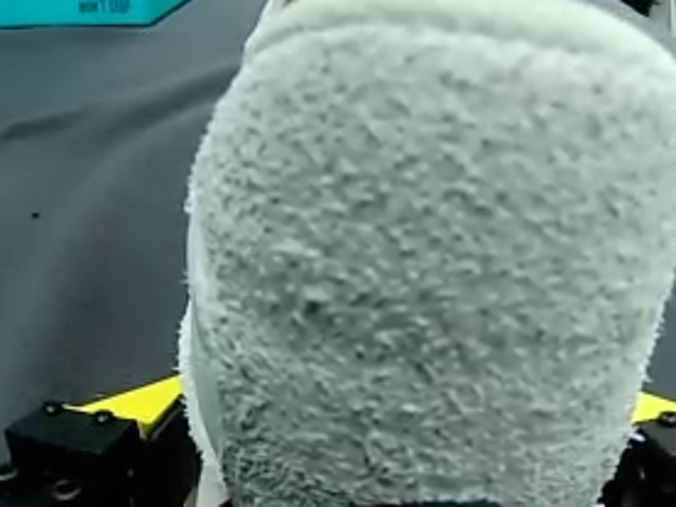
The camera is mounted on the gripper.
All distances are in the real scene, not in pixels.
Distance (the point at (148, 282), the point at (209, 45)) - 24.5 cm.
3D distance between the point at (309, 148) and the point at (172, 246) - 14.5 cm.
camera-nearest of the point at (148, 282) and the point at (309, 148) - The point at (309, 148).
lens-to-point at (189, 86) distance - 29.0 cm.
